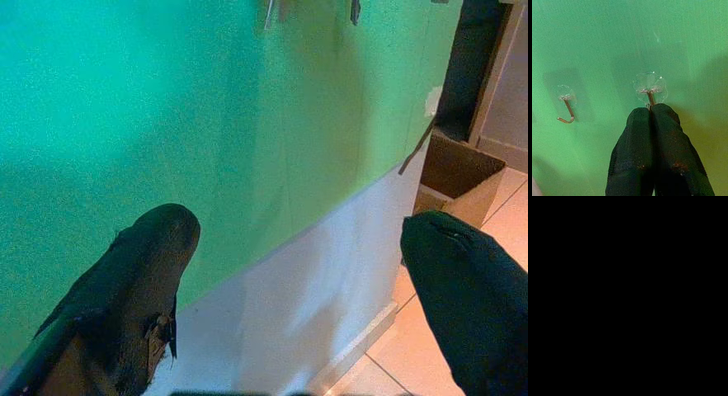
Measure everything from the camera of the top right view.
depth at the spot at <628, 9> = 0.11 metres
viewer distance to the spot at <571, 159> = 0.24 metres
sensor-to-bent metal prong located at <650, 90> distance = 0.13 metres
